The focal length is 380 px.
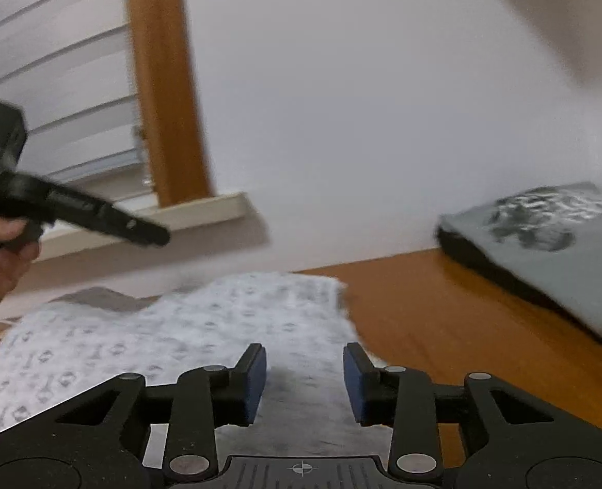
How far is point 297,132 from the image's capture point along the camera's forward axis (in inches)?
17.41

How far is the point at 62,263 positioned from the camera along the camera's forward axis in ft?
1.486

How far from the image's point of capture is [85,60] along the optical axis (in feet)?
1.515

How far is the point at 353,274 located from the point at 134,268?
0.284 metres

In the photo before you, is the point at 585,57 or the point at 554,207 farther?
the point at 585,57

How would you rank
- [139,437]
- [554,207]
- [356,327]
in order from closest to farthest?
1. [139,437]
2. [356,327]
3. [554,207]

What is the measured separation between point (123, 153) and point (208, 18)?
22.7 centimetres

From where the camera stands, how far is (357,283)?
0.354 m

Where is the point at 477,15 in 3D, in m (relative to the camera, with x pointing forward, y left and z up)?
(0.420, -0.247, 0.324)

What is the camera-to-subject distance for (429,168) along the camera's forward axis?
18.22 inches

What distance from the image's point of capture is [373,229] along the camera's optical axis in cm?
47.4

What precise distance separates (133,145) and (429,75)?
1.371ft

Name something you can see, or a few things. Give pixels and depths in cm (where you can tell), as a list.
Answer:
- folded grey shirt (596, 251): 24.8 cm
- white patterned garment (172, 328)
- wooden table (477, 328): 23.2 cm

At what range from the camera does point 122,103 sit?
484mm

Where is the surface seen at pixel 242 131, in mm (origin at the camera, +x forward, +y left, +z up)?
(436, 69, 135)

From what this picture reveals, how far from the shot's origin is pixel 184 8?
394 mm

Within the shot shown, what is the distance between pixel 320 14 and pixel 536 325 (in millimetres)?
416

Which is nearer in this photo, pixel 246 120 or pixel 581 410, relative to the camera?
pixel 581 410
